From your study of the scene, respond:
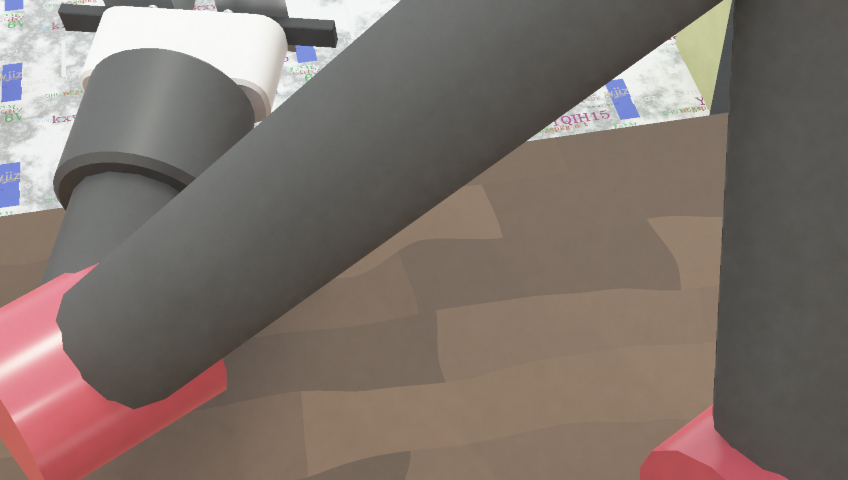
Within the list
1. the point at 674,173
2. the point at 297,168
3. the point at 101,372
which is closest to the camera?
the point at 297,168

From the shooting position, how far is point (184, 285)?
1.382 feet

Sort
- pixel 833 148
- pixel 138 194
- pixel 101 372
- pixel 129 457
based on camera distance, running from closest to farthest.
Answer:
pixel 833 148
pixel 101 372
pixel 138 194
pixel 129 457

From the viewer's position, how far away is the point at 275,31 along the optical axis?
0.569 m

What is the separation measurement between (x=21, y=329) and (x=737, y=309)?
0.245 m

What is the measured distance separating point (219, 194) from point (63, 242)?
0.397ft

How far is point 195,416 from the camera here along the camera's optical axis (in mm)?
616

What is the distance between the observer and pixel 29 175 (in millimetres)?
2074

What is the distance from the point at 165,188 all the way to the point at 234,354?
0.148 metres

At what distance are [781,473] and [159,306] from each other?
207mm

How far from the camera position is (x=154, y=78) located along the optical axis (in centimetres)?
52.6

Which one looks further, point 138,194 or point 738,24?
point 138,194

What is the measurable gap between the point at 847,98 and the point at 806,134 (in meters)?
0.015

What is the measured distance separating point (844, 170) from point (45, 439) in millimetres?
278

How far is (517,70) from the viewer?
0.340 meters

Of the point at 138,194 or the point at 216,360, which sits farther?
the point at 138,194

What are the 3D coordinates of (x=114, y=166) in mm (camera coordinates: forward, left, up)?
(509, 119, 28)

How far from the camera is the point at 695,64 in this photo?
7.155 ft

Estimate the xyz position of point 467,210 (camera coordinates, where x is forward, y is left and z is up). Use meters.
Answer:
(0.703, -0.023, 0.016)

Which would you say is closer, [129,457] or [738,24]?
[738,24]

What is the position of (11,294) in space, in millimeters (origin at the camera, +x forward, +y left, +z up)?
(668, 208, -27)

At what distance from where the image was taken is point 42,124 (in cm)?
215.3

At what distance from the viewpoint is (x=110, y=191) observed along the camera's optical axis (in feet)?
1.665
